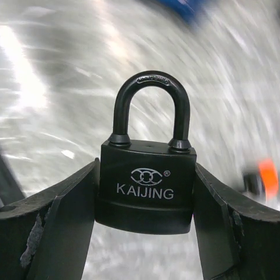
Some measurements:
am i right that the black padlock at (x=147, y=196) is further from camera than the point at (x=224, y=210)
(Y/N)
Answer: Y.
Let me know the depth of the point at (x=204, y=64). Roughly is fine.
Answer: 31 cm.
The point at (x=46, y=263) is it farther from camera than the point at (x=105, y=21)? (Y/N)
Answer: N.
What's the depth to the point at (x=10, y=63)? Roughly is fine.
Answer: 28 cm.
Estimate the distance between the camera and the point at (x=152, y=123). Roughly is fine.
Answer: 31 cm.
Please tell me the depth of the point at (x=130, y=242) as seen from the camera. Roughly is fine.
Answer: 33 cm.
Now find how far the point at (x=152, y=123) is from the black padlock at (x=147, y=196). Roughly is fine.
Answer: 20 cm.
